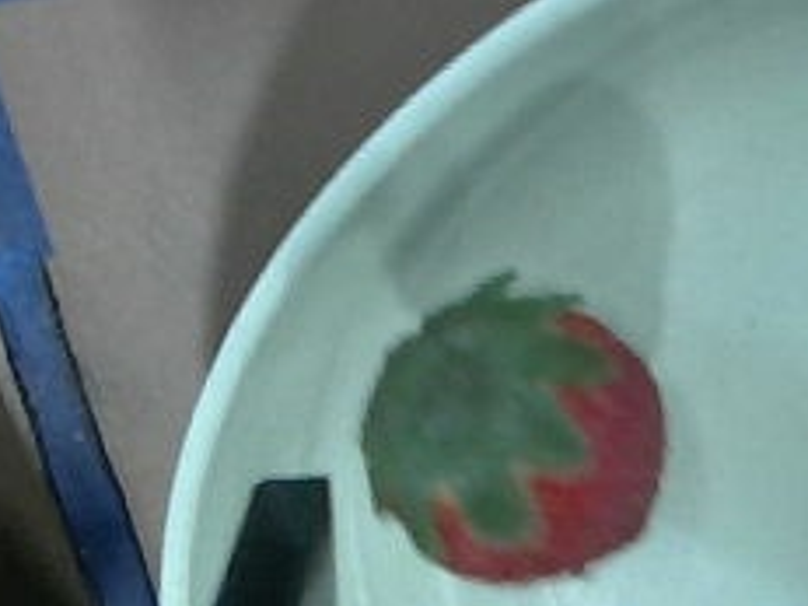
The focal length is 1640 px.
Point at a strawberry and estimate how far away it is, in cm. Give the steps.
Pixel: (515, 425)
Edges: (413, 338), (618, 544)
Apparent span = sqrt((618 - 413)^2 + (544 - 338)^2) = 291 px
Actual span: about 3.1 cm
Distance = focal length * actual span / apparent span = 1640 * 3.1 / 291 = 17.5 cm
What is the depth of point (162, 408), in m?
0.202
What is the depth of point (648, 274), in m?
0.184
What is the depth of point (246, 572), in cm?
13.0
